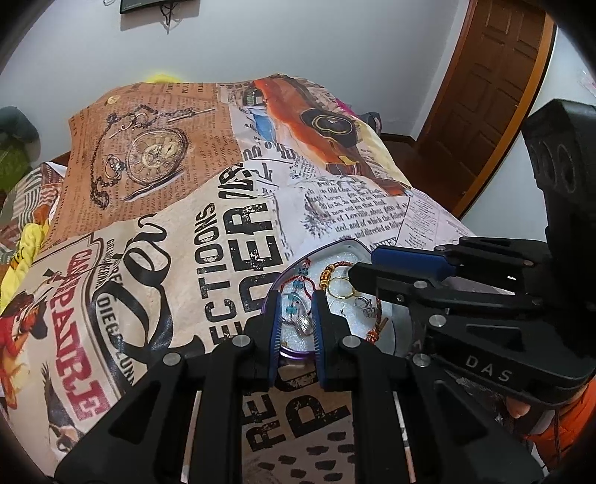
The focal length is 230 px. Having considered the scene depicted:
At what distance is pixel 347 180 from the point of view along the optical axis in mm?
276

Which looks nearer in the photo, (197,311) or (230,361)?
(230,361)

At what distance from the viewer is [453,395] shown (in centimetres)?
4.5

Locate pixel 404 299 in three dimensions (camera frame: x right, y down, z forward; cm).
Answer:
(5.1, 2.9, 10.0)

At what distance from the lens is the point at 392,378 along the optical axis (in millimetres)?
62

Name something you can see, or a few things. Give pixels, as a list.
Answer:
- wooden door (495, 86)
- red beaded bracelet (331, 267)
- small silver ring (304, 323)

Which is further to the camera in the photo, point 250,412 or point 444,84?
point 444,84

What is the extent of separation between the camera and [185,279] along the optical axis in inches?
6.01

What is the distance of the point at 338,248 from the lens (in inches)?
6.62

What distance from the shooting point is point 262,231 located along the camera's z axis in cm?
19.3

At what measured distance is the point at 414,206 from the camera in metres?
0.264

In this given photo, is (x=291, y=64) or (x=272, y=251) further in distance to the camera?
(x=291, y=64)

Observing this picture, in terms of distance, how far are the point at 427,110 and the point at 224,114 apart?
196.8 centimetres

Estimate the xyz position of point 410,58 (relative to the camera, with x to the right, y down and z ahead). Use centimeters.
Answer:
(84.5, -137.0, 116.0)

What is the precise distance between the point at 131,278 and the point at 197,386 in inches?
5.90

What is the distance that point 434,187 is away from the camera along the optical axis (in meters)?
1.519

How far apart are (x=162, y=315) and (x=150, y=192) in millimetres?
264

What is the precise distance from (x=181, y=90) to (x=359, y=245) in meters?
0.614
